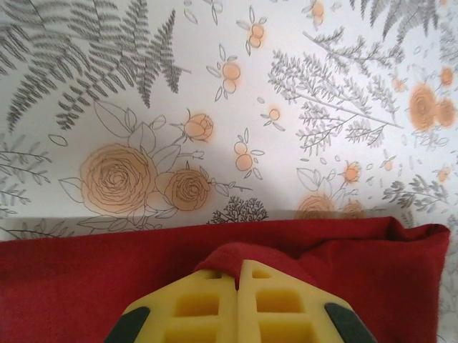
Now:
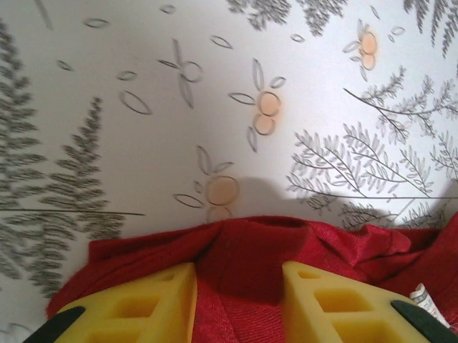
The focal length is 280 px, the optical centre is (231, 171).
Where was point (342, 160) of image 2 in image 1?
[302, 74]
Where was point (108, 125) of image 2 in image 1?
[177, 24]
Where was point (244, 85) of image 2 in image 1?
[244, 19]
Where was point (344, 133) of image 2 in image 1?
[303, 58]
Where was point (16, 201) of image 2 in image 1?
[135, 49]
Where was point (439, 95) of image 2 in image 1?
[370, 50]
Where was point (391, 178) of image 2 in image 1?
[338, 95]
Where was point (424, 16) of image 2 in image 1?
[354, 1]
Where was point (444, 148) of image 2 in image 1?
[378, 87]
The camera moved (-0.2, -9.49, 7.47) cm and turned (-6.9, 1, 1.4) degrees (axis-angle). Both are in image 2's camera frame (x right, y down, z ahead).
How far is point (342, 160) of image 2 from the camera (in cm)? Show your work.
Same point in image 1: (302, 74)
Lens distortion: small
With the camera's turn undone = (302, 74) rotated by (6.9, -1, -1.4) degrees = (297, 33)
Shift in y = 33 - 160 = -127 px
Pixels from centre = 33 - 171 = -138 px
Depth = (focal length × move down - pixels from centre × move ahead) / shift = (280 × (-9.49) - (-138) × 7.47) / (-127) = (-2657.2 - (-1030.86)) / (-127) = -1626.34 / (-127) = 12.8 cm
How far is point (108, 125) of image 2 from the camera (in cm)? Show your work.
Same point in image 1: (177, 24)
Lens distortion: small
With the camera's turn undone = (177, 24) rotated by (6.9, -1, -1.4) degrees = (163, -21)
Shift in y = -21 - 125 = -146 px
Pixels from centre = -21 - 171 = -192 px
Depth = (focal length × move down - pixels from centre × move ahead) / shift = (280 × (-9.49) - (-192) × 7.47) / (-146) = (-2657.2 - (-1434.24)) / (-146) = -1222.96 / (-146) = 8.4 cm
